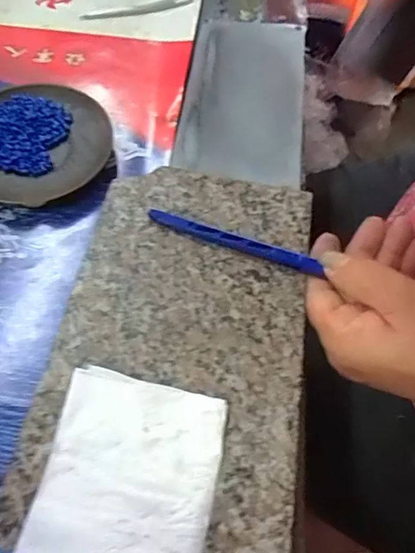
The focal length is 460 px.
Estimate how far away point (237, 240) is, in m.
0.28
